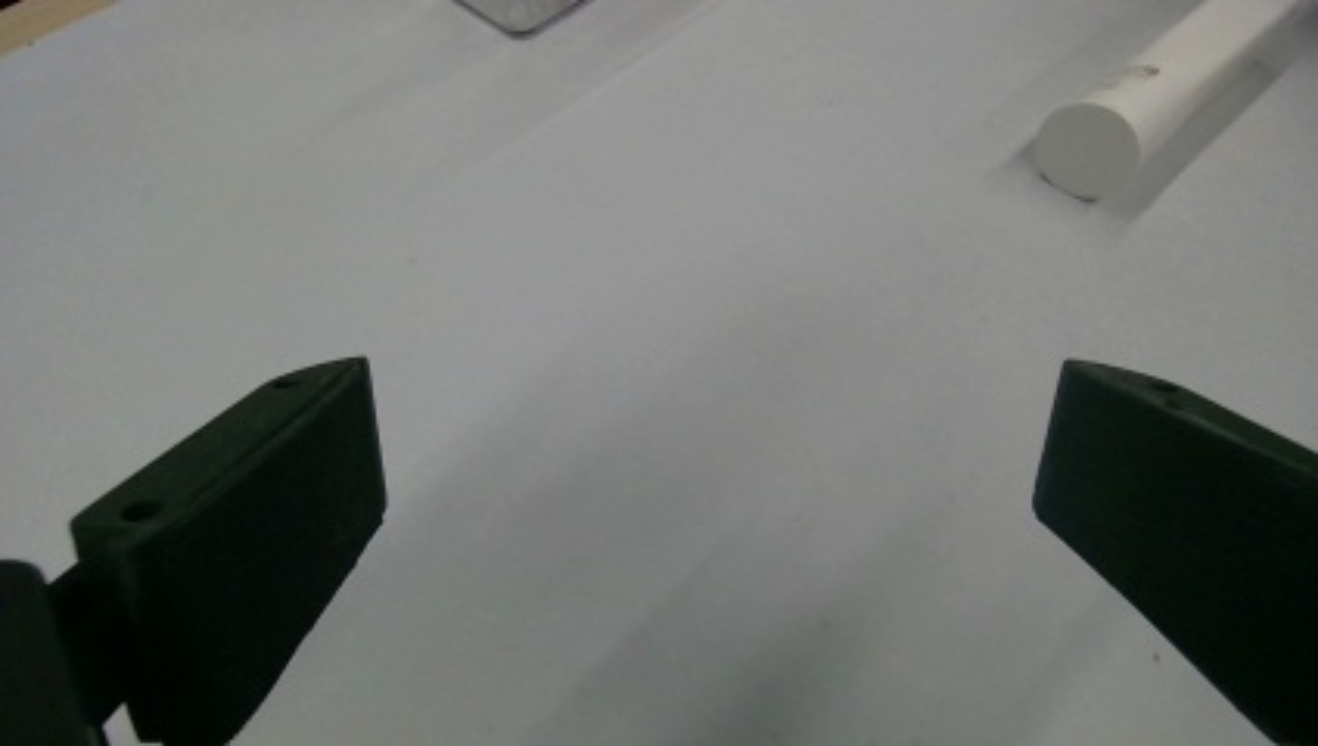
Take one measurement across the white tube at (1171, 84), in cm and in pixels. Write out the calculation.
True size ≈ 2.2 cm
Edges: (1142, 54), (1196, 110)
Apparent size = √((1196 - 1142)² + (110 - 54)²) = 78 px
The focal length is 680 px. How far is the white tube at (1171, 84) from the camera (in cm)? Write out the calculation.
Depth = focal length × true size / apparent size = 680 × 2.2 / 78 = 19.2 cm
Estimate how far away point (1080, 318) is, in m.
0.167
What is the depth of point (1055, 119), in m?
0.185
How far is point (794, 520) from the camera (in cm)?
14.9
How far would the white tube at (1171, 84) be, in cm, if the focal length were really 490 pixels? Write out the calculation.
Depth = focal length × true size / apparent size = 490 × 2.2 / 78 = 13.8 cm
